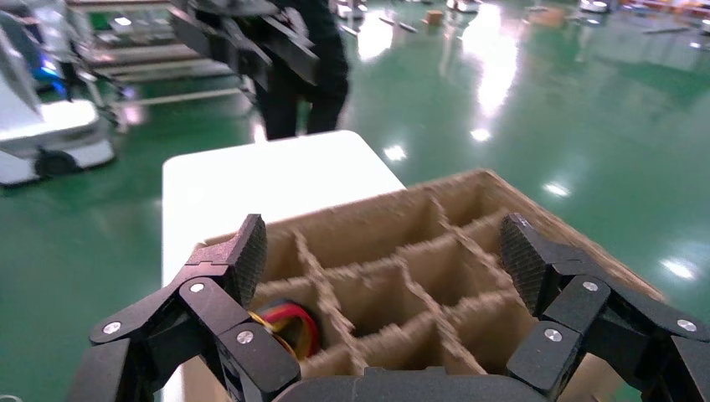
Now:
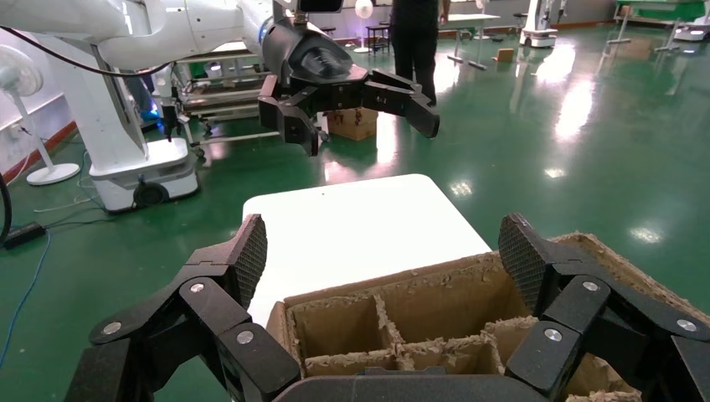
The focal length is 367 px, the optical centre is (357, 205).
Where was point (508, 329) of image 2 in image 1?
[419, 255]
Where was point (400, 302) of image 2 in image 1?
[321, 239]
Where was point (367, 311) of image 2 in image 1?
[290, 247]
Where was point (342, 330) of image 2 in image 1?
[265, 269]
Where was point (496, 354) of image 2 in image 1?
[407, 275]
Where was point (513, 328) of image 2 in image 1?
[424, 254]
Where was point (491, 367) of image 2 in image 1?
[404, 287]
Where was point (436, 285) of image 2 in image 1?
[355, 221]
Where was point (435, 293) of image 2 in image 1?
[355, 229]
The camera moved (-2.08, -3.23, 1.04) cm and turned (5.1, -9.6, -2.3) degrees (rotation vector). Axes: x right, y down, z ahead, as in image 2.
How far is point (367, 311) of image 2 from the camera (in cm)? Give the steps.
In image 1: (290, 247)
Lens distortion: small
With the camera's turn undone = (290, 247) rotated by (-5.1, 9.6, 2.3) degrees = (349, 278)
Disparity in y = 278 - 311 = -33 px
Pixels from centre = 278 - 205 = 73 px
Depth = (focal length * move down - pixels from centre * move ahead) / disparity = (367 * (-3.23) - 73 * 1.04) / (-33) = (-1185.41 - 75.92) / (-33) = -1261.33 / (-33) = 38.2 cm
